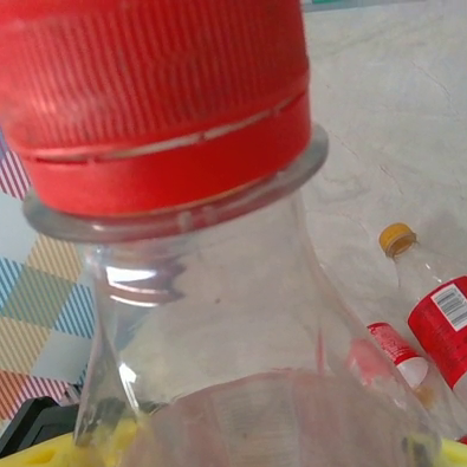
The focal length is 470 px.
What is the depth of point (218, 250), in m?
0.07
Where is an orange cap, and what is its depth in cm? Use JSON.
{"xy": [396, 237], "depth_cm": 41.4}
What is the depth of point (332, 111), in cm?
58.3
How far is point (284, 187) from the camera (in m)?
0.07
